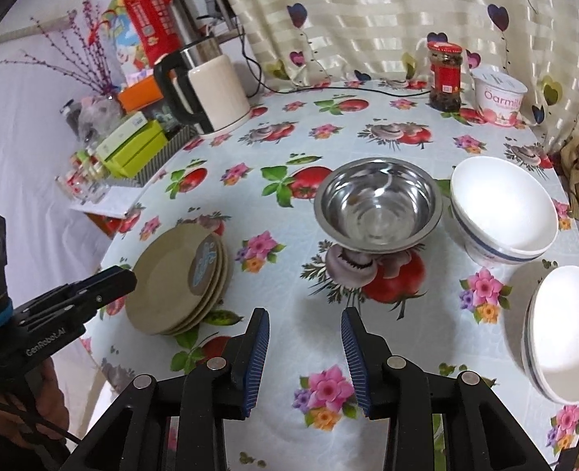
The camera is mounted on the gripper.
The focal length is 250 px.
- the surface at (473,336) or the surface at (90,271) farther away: surface at (90,271)
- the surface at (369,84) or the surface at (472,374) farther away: surface at (369,84)
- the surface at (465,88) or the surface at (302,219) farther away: surface at (465,88)
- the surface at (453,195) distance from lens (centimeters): 17
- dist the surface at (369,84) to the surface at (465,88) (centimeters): 24
